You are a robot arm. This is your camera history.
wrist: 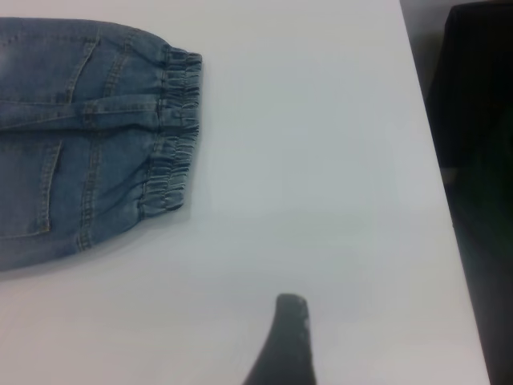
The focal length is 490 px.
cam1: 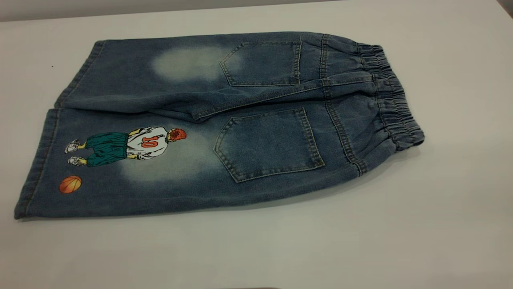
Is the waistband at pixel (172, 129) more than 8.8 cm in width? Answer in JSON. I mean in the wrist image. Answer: {"answer": false}
